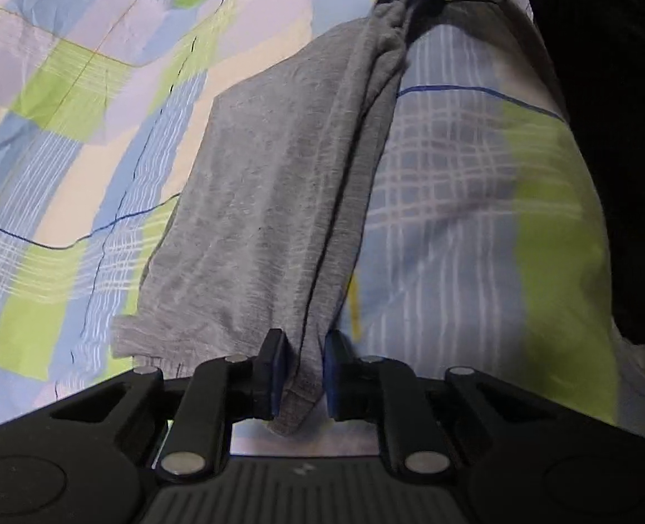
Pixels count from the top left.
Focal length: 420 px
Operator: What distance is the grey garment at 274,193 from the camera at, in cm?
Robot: roughly 19.9 cm
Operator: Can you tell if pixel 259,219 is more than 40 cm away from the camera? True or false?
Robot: false
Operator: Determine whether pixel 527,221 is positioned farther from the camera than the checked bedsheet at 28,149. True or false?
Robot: false
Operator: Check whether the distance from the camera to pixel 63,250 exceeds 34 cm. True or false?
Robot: true
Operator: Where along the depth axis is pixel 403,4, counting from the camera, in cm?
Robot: roughly 21.2 cm
